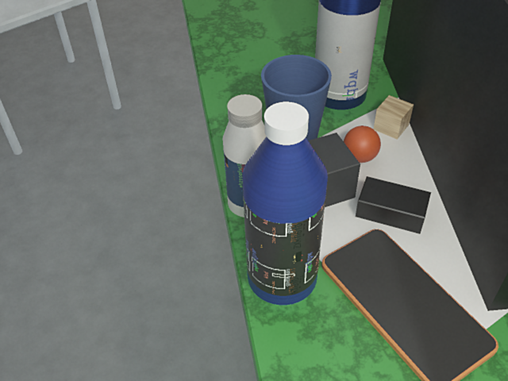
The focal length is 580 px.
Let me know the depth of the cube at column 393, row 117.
~25.1 inches
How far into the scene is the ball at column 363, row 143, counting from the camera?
~23.6 inches
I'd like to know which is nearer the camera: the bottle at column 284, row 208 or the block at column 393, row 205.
the bottle
